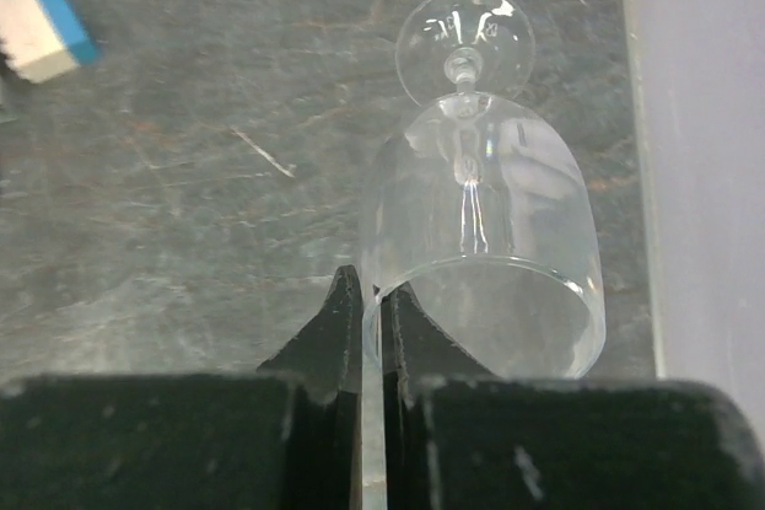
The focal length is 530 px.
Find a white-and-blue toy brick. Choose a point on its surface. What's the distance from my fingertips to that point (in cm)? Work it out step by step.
Where the fingertips would meet: pixel (374, 276), depth ≈ 15.0 cm
White-and-blue toy brick: pixel (37, 31), depth ≈ 42.8 cm
Forward = object depth - fingertip depth = 42.8 - 15.0 = 27.8 cm
Right of the fingertips ≈ -27.7 cm
Down from the fingertips ≈ -16.8 cm
Total distance = √(forward² + right² + down²) = √(27.8² + (-27.7)² + (-16.8)²) = 42.7 cm
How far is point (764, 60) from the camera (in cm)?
44.5
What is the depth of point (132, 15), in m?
0.478
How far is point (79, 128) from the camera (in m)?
0.449
